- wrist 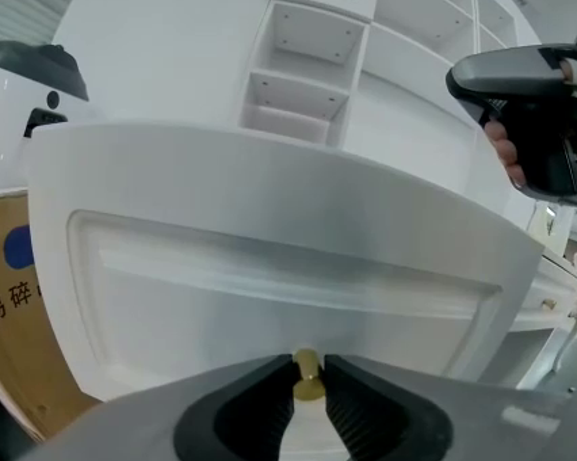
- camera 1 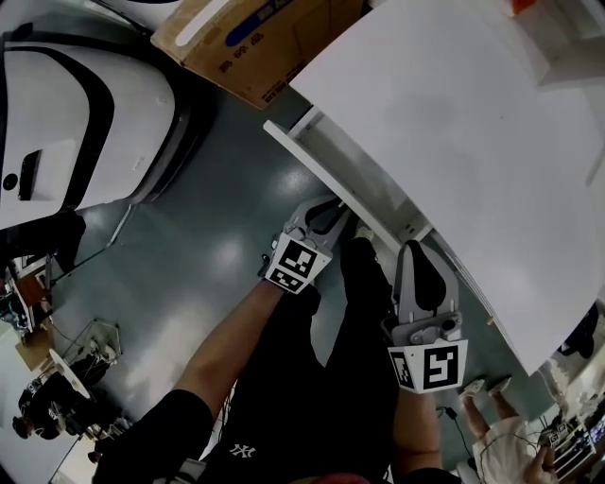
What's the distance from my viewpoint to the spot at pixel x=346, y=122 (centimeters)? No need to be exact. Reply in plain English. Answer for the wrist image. I'd estimate 48 cm.
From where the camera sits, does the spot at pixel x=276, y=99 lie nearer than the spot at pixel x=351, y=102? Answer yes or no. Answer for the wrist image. No.
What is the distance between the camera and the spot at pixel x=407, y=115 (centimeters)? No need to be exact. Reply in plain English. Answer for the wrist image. Maybe 69 cm.
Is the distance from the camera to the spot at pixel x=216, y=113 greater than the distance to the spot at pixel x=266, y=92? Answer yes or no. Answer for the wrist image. Yes.
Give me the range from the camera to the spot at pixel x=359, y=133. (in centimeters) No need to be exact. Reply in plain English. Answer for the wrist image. Estimated at 71 cm.
